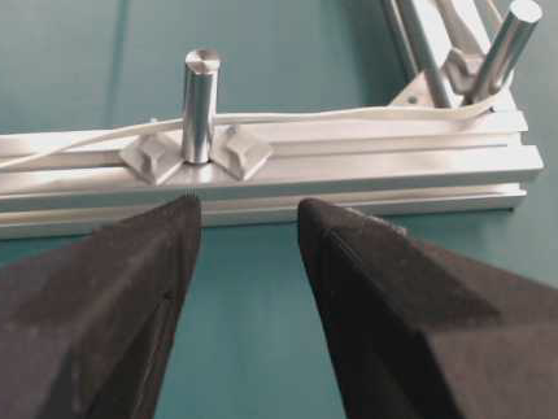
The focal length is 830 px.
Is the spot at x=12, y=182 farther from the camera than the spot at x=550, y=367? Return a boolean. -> True
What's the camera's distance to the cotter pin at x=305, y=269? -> Not found.
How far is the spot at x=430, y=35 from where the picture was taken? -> 381 millimeters.
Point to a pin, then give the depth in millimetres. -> x=199, y=107, 291 millimeters
